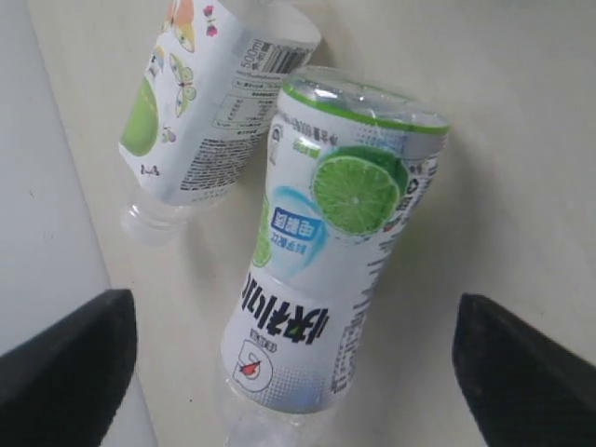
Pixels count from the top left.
Question: Find: distance between gripper tips and the lime-label bottle at (326, 270).
Answer: My estimate: 0.063 m.

Question: Q: in the gripper's own frame, how should the end effector translate to align with the white-label bottle at (206, 103)?
Answer: About 0.044 m to the left and 0.040 m up.

Question: How far ahead of the fingertips is the white-label bottle at (206, 103), measured along the gripper's pointing direction?
Answer: The white-label bottle at (206, 103) is 0.116 m ahead.

